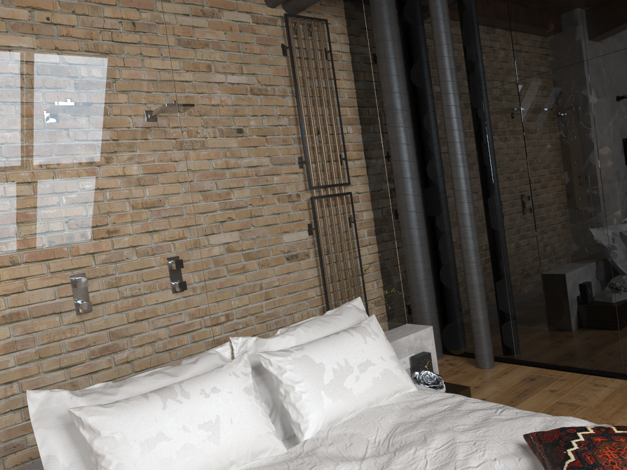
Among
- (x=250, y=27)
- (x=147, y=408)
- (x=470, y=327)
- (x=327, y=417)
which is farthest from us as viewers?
(x=470, y=327)

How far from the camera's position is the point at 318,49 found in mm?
3228

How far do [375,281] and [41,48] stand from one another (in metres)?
2.20

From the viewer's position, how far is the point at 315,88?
319cm

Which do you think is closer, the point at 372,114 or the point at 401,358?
the point at 401,358

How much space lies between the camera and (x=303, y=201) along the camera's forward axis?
309cm

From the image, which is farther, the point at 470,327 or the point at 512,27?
the point at 470,327

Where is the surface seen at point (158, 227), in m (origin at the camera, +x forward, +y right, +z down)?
(2.54, -0.73, -0.03)

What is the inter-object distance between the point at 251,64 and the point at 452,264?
2324 millimetres

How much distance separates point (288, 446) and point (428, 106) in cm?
296

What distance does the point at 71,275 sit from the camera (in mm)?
2284

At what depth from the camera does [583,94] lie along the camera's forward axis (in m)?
3.39

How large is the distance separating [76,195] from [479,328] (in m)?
2.88

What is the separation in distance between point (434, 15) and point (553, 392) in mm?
2652

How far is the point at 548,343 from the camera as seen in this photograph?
380 cm

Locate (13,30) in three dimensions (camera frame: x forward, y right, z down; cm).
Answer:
(220, -121, -83)

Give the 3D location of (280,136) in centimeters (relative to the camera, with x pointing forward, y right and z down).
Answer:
(302, -18, -55)

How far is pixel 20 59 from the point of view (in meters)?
2.21

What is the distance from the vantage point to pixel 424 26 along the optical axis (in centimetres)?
422

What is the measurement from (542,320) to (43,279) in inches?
125

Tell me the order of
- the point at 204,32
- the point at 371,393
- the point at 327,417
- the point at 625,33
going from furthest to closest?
1. the point at 625,33
2. the point at 204,32
3. the point at 371,393
4. the point at 327,417

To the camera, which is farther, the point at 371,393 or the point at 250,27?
the point at 250,27

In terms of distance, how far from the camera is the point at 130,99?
8.15 feet
